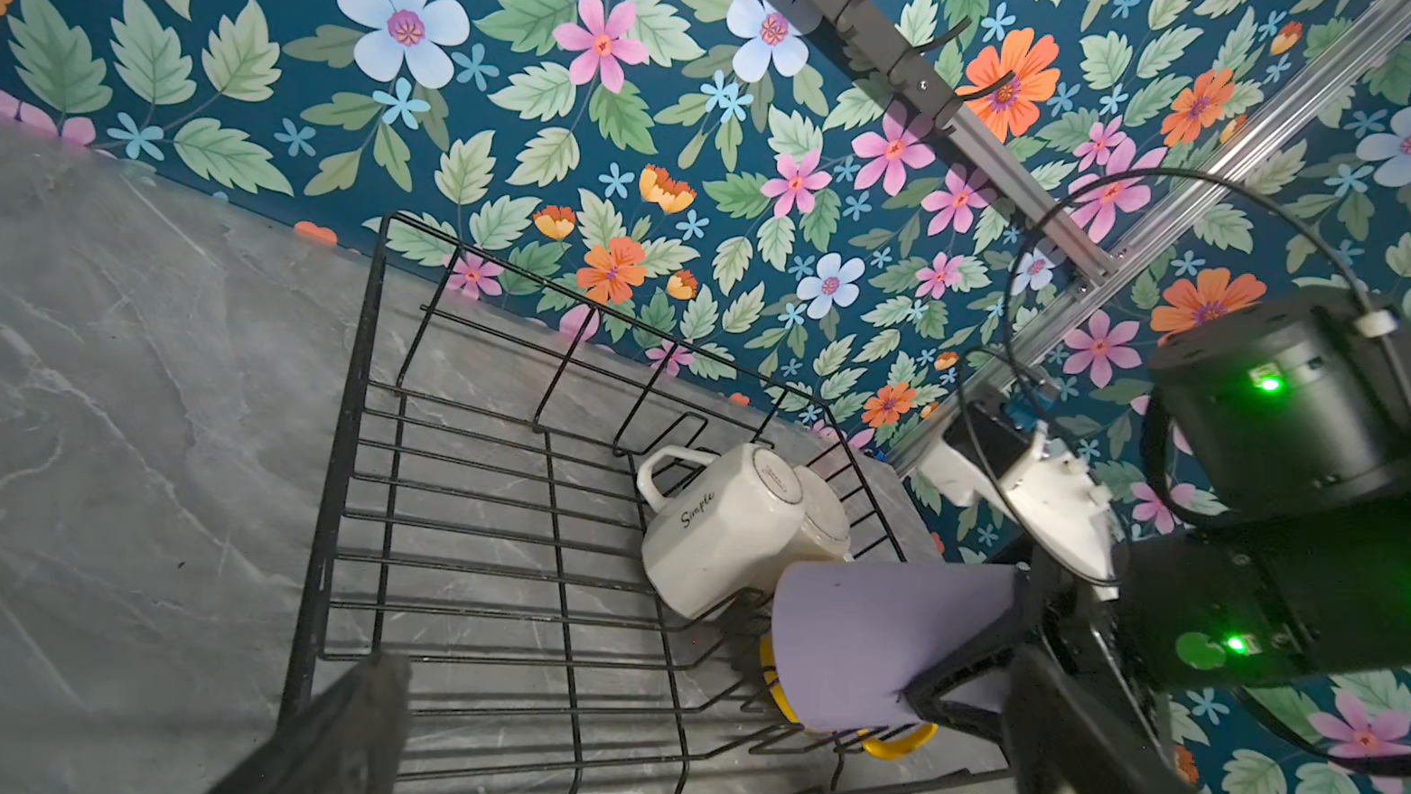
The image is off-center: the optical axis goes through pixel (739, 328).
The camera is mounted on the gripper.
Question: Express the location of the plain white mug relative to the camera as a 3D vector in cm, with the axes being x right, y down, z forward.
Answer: (3.3, 10.9, 40.2)

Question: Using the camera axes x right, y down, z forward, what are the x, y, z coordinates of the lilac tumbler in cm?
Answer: (8.2, 13.7, 31.5)

